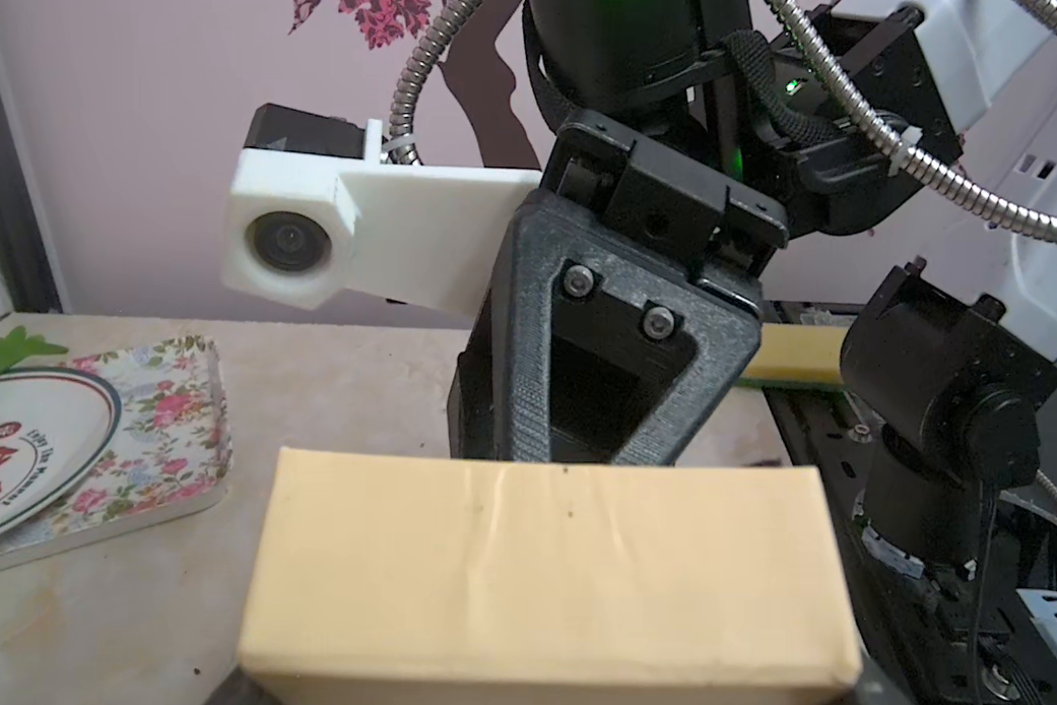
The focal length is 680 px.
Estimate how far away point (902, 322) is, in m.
0.358
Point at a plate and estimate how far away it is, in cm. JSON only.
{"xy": [37, 424], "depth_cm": 49.4}
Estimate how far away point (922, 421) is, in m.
0.336
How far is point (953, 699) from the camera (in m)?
0.322
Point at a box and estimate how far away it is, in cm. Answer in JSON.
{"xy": [477, 601], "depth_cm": 8.3}
